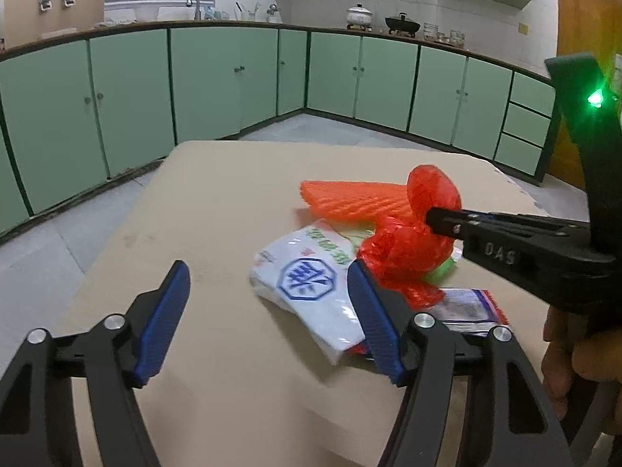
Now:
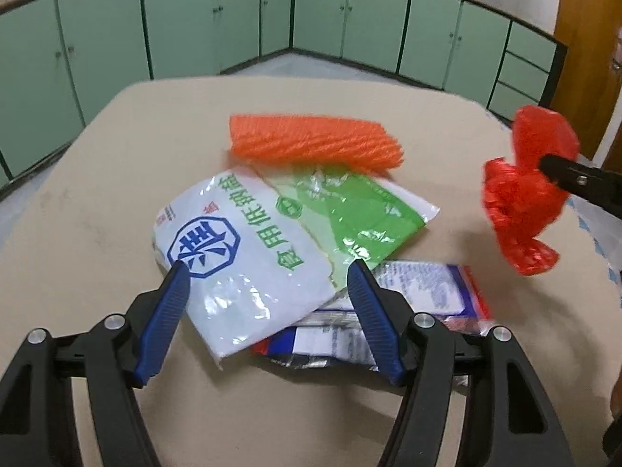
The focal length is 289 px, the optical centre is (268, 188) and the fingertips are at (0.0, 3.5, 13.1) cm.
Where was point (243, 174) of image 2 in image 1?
[323, 228]
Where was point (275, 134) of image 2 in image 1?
[346, 198]
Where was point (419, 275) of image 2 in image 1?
[455, 297]
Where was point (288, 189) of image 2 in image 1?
[357, 239]
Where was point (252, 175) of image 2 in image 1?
[329, 229]
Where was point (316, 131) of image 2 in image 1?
[376, 196]
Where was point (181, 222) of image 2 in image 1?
[283, 263]
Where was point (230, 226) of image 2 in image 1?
[326, 264]
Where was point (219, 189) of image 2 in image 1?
[309, 238]
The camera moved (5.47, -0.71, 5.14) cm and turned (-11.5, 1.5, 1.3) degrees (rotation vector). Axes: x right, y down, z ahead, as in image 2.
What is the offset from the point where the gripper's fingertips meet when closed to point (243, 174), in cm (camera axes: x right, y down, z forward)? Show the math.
Match in image 1: (323, 228)
Lens distortion: small
Corrected for the turn = (323, 228) rotated by (11.5, -1.5, -1.3) degrees = (315, 169)
Disparity in x = 315 - 243 = 72 px
Pixels from centre = 315 - 268 = 47 px
Depth = (focal length * move right - pixels from centre * move ahead) / disparity = (289 * 5.47 - 47 * 5.14) / 72 = (1580.83 - 241.58) / 72 = 1339.25 / 72 = 18.6 cm
Right of the camera = (x - centre x) * depth / focal length = (243 - 268) * 18.6 / 289 = -1.6 cm
Down from the camera = (y - centre y) * depth / focal length = (174 - 188) * 18.6 / 289 = -0.9 cm
From the fingertips = (right, down, depth) - fingertips = (-1.6, -0.9, 18.6) - (0.0, 3.5, 13.1) = (-1.6, -4.4, 5.5) cm
Between the fingers? no
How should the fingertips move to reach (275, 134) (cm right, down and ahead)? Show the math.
Match in image 1: (346, 198)
Lens distortion: small
Corrected for the turn = (346, 198) rotated by (11.5, -1.5, -1.3) degrees = (338, 138)
Disparity in x = 338 - 275 = 63 px
Pixels from centre = 338 - 268 = 70 px
Depth = (focal length * move right - pixels from centre * move ahead) / disparity = (289 * 5.47 - 70 * 5.14) / 63 = (1580.83 - 359.8) / 63 = 1221.03 / 63 = 19.4 cm
Right of the camera = (x - centre x) * depth / focal length = (275 - 268) * 19.4 / 289 = 0.5 cm
Down from the camera = (y - centre y) * depth / focal length = (134 - 188) * 19.4 / 289 = -3.6 cm
From the fingertips = (right, down, depth) - fingertips = (0.5, -3.6, 19.4) - (0.0, 3.5, 13.1) = (0.5, -7.1, 6.3) cm
Between the fingers? no
